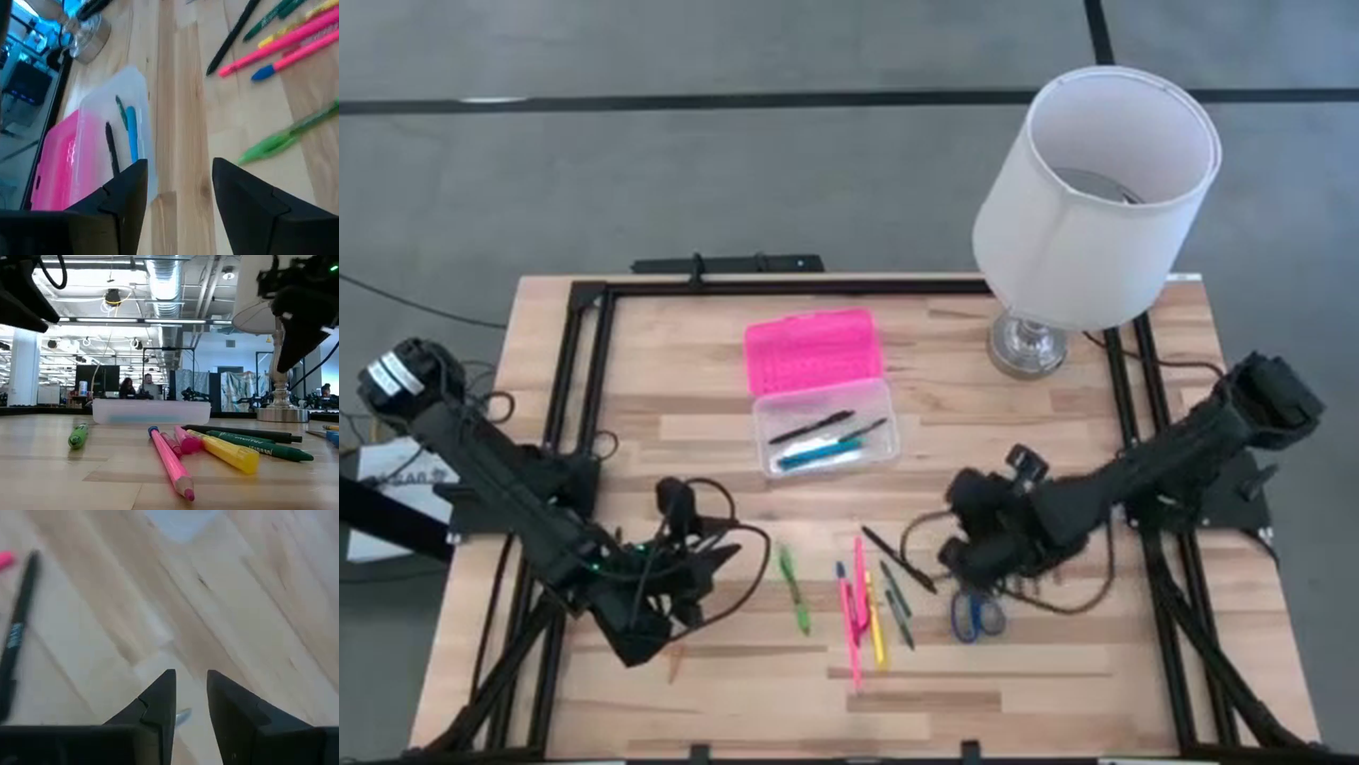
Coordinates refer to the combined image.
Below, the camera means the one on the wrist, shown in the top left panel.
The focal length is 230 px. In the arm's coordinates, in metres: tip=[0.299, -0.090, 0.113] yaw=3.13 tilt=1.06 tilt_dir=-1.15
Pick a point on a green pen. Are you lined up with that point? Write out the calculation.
Green pen: at (306, 124)
Where the gripper would land, going straight down: (260, 214)
Offset right in the picture ≈ 0.056 m
Offset up in the picture ≈ 0.066 m
Picture right, in the arm's axes = (cos(yaw), sin(yaw)) = (cos(3.13), sin(3.13)) = (-1.000, 0.012)
Picture up, in the arm's axes = (-sin(yaw), cos(yaw)) = (-0.012, -1.000)
Move = offset right * picture right + offset up * picture up = 0.056 * (-1.000, 0.012) + 0.066 * (-0.012, -1.000) = (-0.057, -0.065) m
Target = tip + move = (0.299, -0.090) + (-0.057, -0.065) = (0.242, -0.155) m
Distance to move = sqrt((-0.057)^2 + (-0.065)^2) = 0.086 m
Lined up (within 0.02 m)? 0.086 >= 0.02, so no
